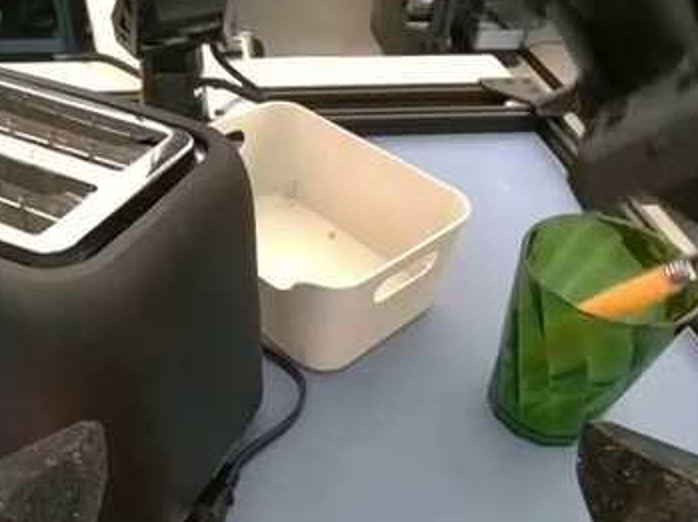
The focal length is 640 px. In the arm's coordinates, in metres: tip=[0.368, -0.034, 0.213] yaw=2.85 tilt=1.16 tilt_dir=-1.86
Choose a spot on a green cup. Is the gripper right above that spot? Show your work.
Green cup: at (585, 331)
Where the gripper would land: below the picture
Gap right in the picture ≈ 0.143 m
Gap up in the picture ≈ 0.166 m
Picture right, in the arm's axes = (cos(yaw), sin(yaw)) = (cos(2.85), sin(2.85)) = (-0.958, 0.287)
Picture up, in the arm's axes = (-sin(yaw), cos(yaw)) = (-0.287, -0.958)
Move = gap right × picture right + gap up × picture up = 0.143 × (-0.958, 0.287) + 0.166 × (-0.287, -0.958) = (-0.185, -0.118) m
Target = tip + move = (0.368, -0.034) + (-0.185, -0.118) = (0.183, -0.152) m
Distance to move = √((-0.185)² + (-0.118)²) = 0.219 m
Lined up (within 0.02 m)? 0.219 ≥ 0.02, so no
